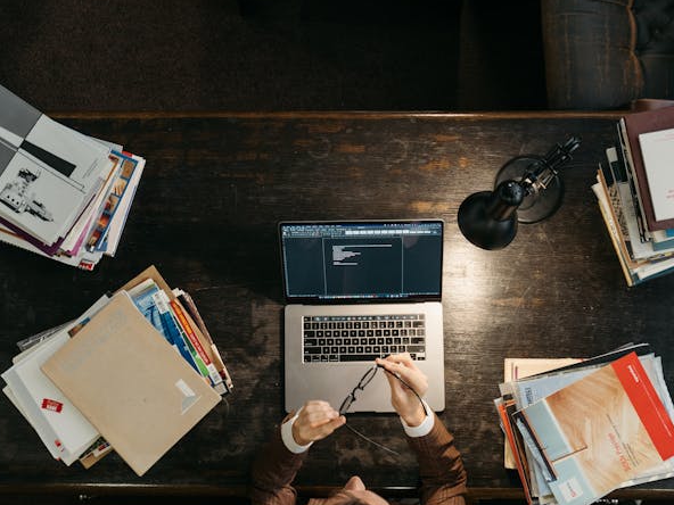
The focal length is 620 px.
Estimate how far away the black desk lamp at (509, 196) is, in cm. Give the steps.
Endpoints: (456, 219), (580, 145)
Actual span ≈ 33.6 cm
Span in the image = √((580 - 456)² + (219 - 145)²) = 144 px
Depth = focal length × actual span / span in the image = 620 × 33.6 / 144 = 144.7 cm
